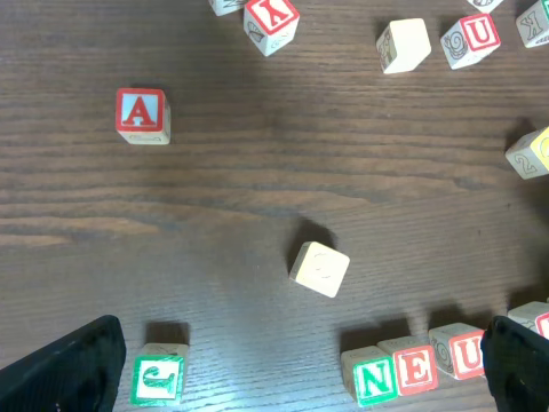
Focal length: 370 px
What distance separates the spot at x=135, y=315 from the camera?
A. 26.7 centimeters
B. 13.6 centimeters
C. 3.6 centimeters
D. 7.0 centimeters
A

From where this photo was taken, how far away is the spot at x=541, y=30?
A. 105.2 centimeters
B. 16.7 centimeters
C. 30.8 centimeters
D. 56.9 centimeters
C

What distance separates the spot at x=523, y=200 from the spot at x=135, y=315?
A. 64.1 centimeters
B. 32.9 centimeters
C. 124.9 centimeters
B

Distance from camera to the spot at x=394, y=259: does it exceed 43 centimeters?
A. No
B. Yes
A

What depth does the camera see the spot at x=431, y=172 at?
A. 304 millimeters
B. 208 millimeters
A

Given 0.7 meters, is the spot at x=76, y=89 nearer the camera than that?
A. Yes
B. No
A

